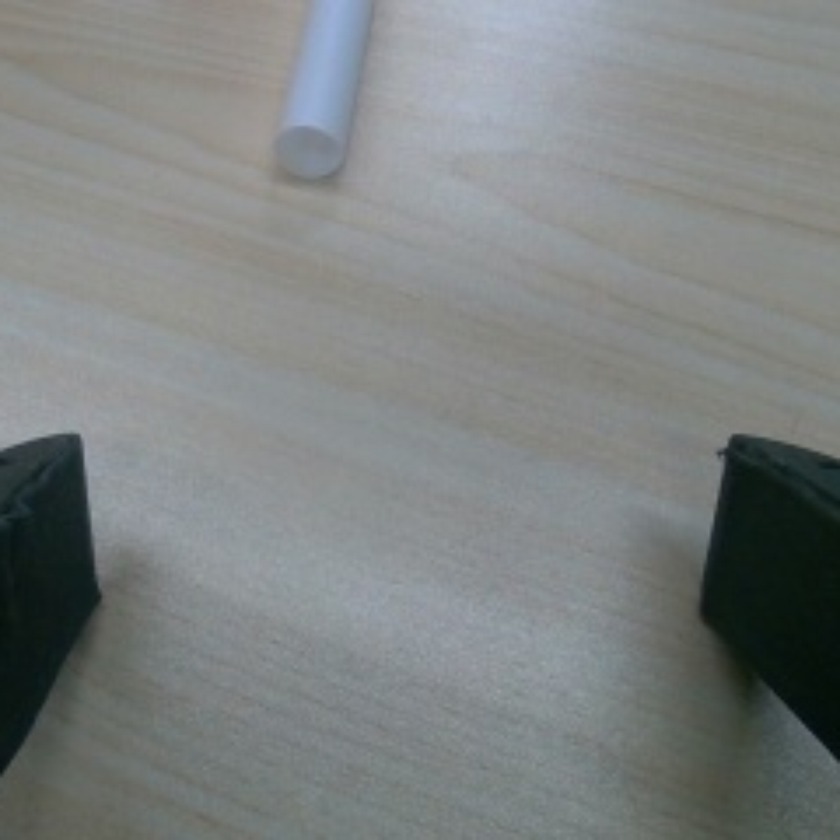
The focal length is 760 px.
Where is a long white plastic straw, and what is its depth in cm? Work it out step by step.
Position in the image: (320, 61)
Opposite edges: (292, 80), (353, 92)
Size in the image = √((353 − 292)² + (92 − 80)²) = 62 px
Actual size ≈ 1.2 cm
Distance = focal length × actual size ÷ size in the image = 760 × 1.2 ÷ 62 = 14.7 cm
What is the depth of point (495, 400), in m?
0.119
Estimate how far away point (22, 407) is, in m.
0.118
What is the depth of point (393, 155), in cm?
14.3
